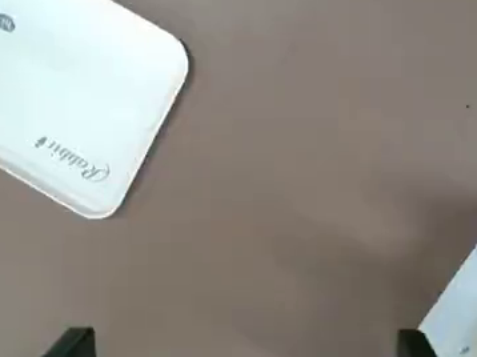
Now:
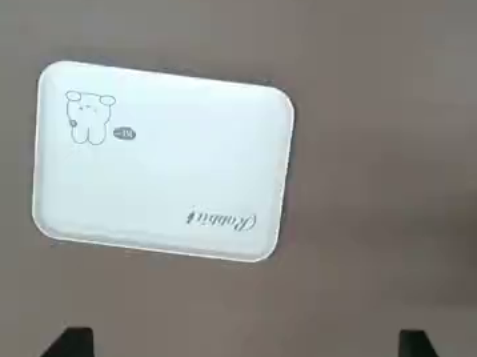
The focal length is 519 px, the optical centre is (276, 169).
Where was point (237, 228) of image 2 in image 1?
[85, 175]
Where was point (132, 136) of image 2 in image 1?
[11, 28]
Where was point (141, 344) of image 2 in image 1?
out of view
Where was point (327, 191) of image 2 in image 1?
[194, 176]
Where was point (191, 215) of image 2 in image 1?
[42, 139]
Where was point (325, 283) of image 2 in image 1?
[157, 274]
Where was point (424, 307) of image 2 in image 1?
[253, 346]
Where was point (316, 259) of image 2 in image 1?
[156, 244]
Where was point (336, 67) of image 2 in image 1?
[255, 44]
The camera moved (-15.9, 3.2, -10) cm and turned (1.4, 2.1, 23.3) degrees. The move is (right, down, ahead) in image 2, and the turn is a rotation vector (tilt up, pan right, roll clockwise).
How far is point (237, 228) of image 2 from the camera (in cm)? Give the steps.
Match in image 1: (85, 175)
Lens distortion: small
Without the rotation = (85, 175) rotated by (-1.4, -2.1, -23.3) degrees = (84, 268)
Shift in x = 84 - 237 = -153 px
Pixels from centre = 84 - 276 = -192 px
Depth = (focal length * move right - pixels from centre * move ahead) / shift = (519 * (-15.9) - (-192) * (-10)) / (-153) = (-8252.1 - 1920) / (-153) = -10172.1 / (-153) = 66.5 cm
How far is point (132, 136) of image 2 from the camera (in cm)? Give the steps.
Match in image 1: (11, 28)
Lens distortion: small
Without the rotation = (11, 28) rotated by (-1.4, -2.1, -23.3) degrees = (-44, 160)
Shift in x = -44 - 132 = -176 px
Pixels from centre = -44 - 276 = -320 px
Depth = (focal length * move right - pixels from centre * move ahead) / shift = (519 * (-15.9) - (-320) * (-10)) / (-176) = (-8252.1 - 3200) / (-176) = -11452.1 / (-176) = 65.1 cm
